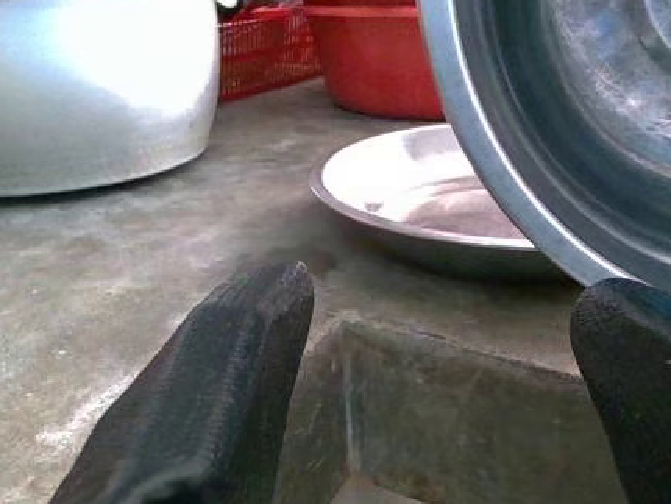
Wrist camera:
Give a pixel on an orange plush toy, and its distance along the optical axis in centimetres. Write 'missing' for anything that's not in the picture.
missing
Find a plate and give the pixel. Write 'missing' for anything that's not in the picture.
(420, 192)
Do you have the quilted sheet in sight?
No
